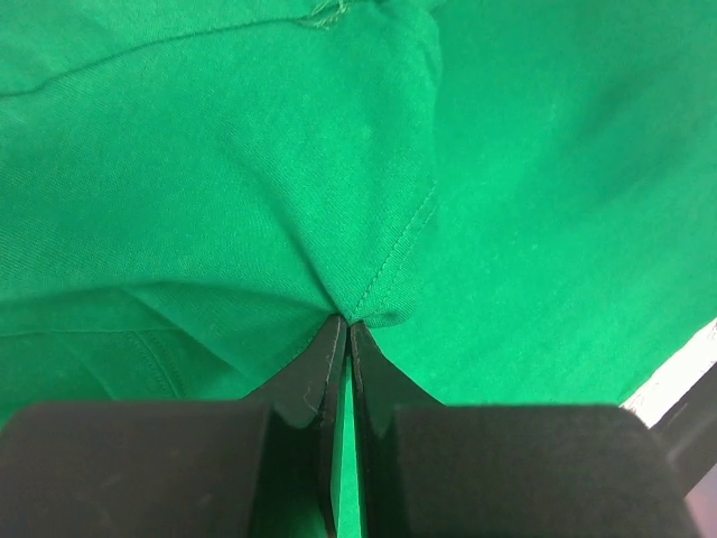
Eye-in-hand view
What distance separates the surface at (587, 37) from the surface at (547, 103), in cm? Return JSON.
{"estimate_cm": 3.6}
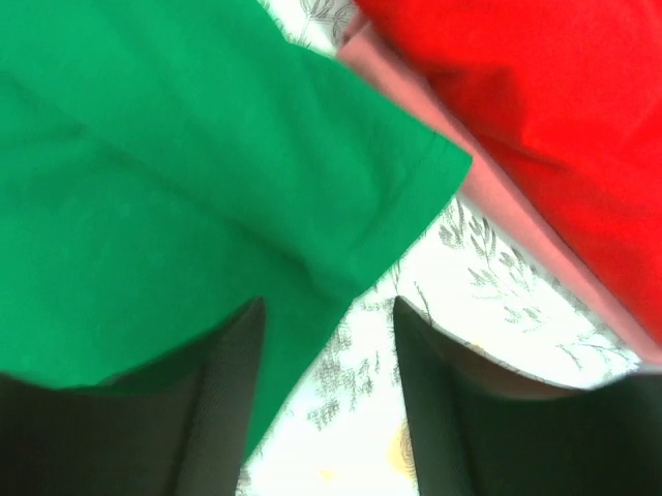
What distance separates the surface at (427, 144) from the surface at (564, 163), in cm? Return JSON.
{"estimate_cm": 5.3}
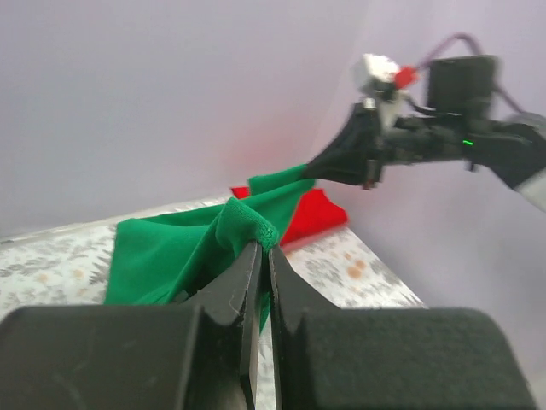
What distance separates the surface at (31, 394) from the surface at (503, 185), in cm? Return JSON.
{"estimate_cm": 82.1}
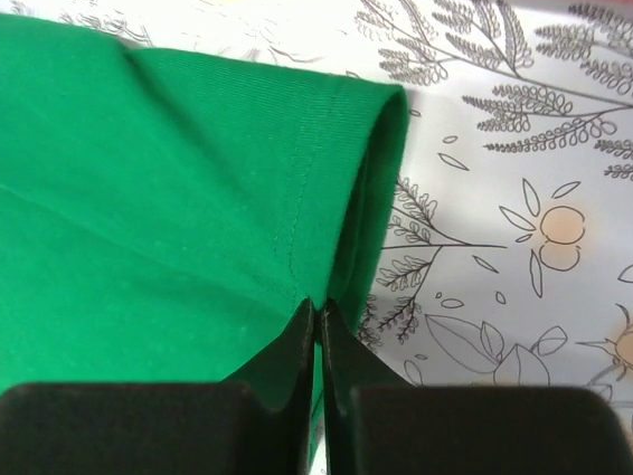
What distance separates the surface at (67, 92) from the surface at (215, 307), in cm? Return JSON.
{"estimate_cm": 10.2}
